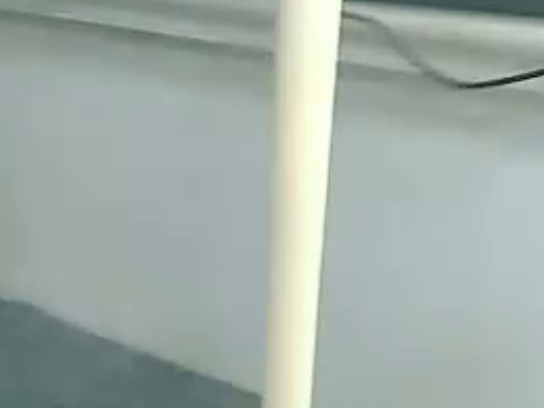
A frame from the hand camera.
viewer distance to point (x=149, y=53): 23.3 in
point (x=369, y=356) distance to camera: 22.1 in
point (x=369, y=356) / point (x=55, y=61) distance: 11.2 in
point (x=423, y=214) camera range: 20.0 in
which nearer point (x=471, y=350) vs point (x=28, y=369): Point (x=471, y=350)
